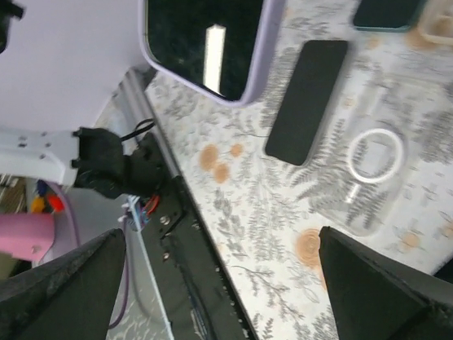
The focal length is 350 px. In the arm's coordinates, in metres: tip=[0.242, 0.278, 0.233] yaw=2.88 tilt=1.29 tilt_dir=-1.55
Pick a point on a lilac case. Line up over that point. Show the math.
Lilac case: at (266, 27)
Where the gripper would land: (406, 264)
Offset right in the image ≈ 0.042 m, after correcting for the viewing angle (in raw pixels, the point is left of the landing spot)
Offset up in the image ≈ 0.069 m
Image right, in the arm's axes = (cos(yaw), sin(yaw)) = (cos(2.88), sin(2.88)) = (-0.966, 0.259)
Image up, in the arm's axes = (-sin(yaw), cos(yaw)) = (-0.259, -0.966)
Move = offset right * image right + offset up * image up = 0.042 * (-0.966, 0.259) + 0.069 * (-0.259, -0.966) = (-0.058, -0.056) m
New position = tip + move = (0.242, 0.278) + (-0.058, -0.056) = (0.184, 0.222) m
Length of the move = sqrt((-0.058)^2 + (-0.056)^2) = 0.081 m
Lined up already (within 0.02 m)? 0.081 >= 0.02, so no
